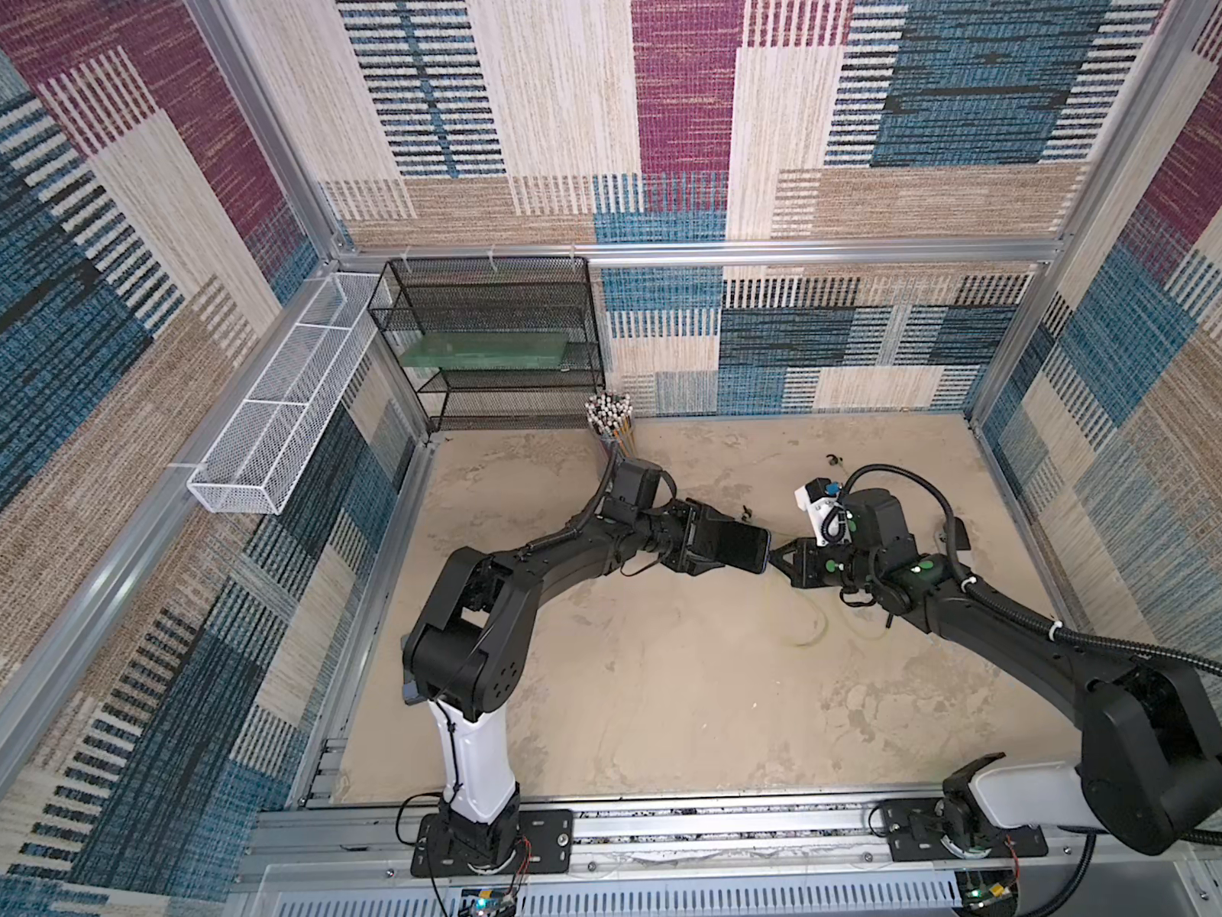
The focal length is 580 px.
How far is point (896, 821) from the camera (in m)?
0.756
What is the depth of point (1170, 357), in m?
0.777
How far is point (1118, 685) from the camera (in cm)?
45.4
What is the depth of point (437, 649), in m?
0.515
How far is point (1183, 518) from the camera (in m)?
0.766
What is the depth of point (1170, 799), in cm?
42.8
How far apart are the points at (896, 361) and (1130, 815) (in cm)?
89.4
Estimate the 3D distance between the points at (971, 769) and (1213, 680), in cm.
34.5
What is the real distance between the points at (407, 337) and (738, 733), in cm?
91.3
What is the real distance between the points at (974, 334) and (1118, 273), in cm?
27.3
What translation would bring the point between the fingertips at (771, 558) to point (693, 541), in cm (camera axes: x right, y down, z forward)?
-11.5, -2.8, -2.3
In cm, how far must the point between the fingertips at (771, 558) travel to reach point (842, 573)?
14.4
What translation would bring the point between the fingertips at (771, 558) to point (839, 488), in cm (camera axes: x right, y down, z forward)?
8.0, -10.5, -7.9
